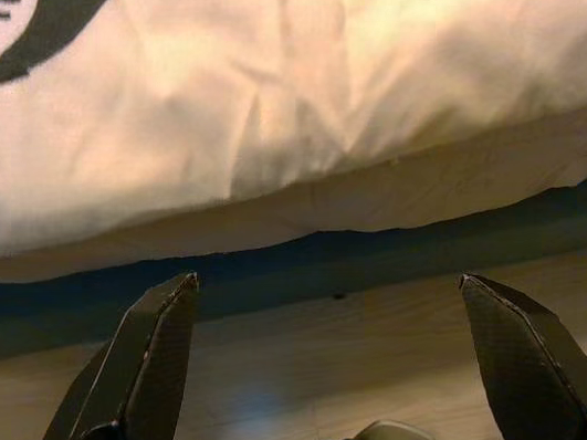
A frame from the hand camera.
**The point at column 125, row 61 is how far from the camera? I need it in cm. No need to be exact.**
14 centimetres

**Is the point at column 153, row 139 in excess of 6 centimetres from the lens?**
Yes

**how far away is the point at column 188, row 32 from the camera in this shot
I need it in cm. No need to be exact.**
14 centimetres

**How far back from the lens is the point at column 337, row 150? I need it in cm. No need to be exact.**
15 centimetres

**So how far away from us is the point at column 129, row 176 in this picture? I need it in cm. No need to be exact.**
15 centimetres

